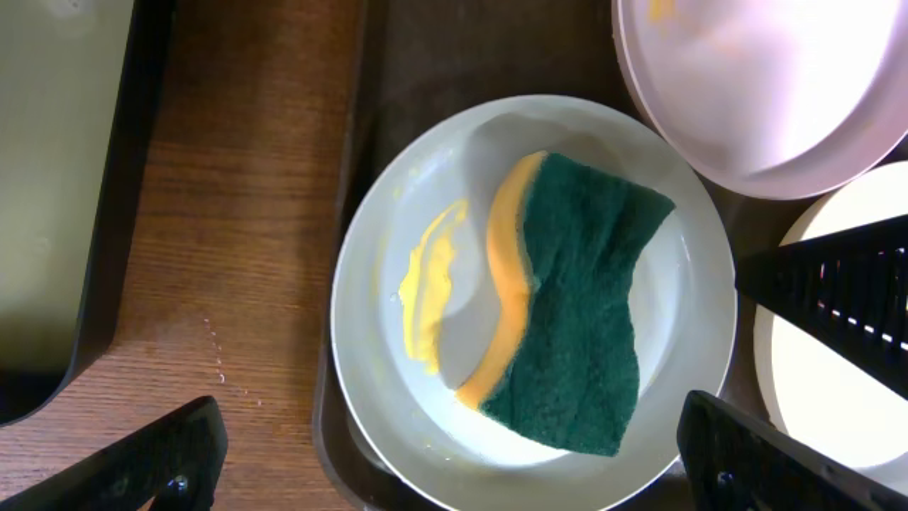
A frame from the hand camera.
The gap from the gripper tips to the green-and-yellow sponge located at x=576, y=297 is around 102 millimeters.
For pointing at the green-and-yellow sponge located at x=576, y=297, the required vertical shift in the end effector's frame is down.
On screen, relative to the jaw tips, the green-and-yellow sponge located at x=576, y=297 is higher.
